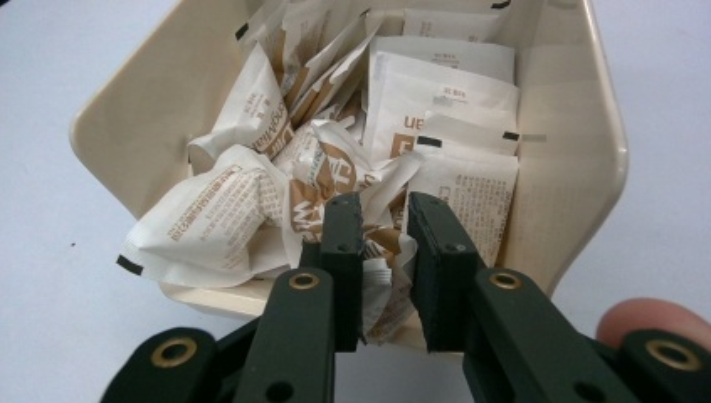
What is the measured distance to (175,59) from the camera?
13.0 cm

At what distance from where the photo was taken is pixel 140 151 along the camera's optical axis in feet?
0.399

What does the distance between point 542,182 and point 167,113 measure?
0.129 m

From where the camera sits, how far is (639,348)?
5.7 centimetres

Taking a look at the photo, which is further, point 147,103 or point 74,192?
point 74,192

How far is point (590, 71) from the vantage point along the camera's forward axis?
87 millimetres

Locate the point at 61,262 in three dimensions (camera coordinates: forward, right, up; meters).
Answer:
(0.213, -0.174, -0.036)

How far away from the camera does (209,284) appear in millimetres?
132

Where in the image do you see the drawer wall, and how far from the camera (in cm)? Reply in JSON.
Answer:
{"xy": [579, 151], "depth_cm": 8.7}

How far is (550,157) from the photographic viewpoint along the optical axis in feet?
0.352

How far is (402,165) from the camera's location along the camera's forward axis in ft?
0.424

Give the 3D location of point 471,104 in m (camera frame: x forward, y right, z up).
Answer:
(0.148, 0.047, 0.039)

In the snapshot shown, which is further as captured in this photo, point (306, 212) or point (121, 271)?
point (121, 271)

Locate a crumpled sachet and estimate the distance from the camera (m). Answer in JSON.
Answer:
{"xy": [384, 244], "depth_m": 0.096}

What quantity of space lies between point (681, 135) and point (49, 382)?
0.360 meters

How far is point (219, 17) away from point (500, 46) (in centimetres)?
12.6

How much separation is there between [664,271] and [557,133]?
11.6cm

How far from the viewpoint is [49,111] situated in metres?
0.311

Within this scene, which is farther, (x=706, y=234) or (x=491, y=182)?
(x=706, y=234)
